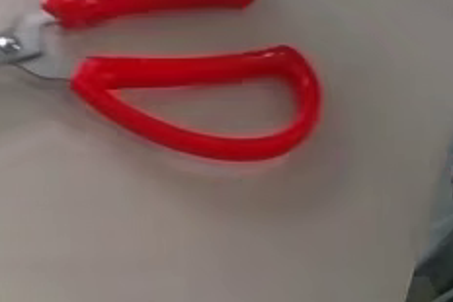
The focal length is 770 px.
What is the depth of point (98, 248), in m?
0.203
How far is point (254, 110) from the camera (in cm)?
24.0
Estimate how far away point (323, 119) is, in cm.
24.1
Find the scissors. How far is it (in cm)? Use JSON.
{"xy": [20, 45], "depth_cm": 24.2}
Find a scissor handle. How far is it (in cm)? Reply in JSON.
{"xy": [102, 75], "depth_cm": 23.4}
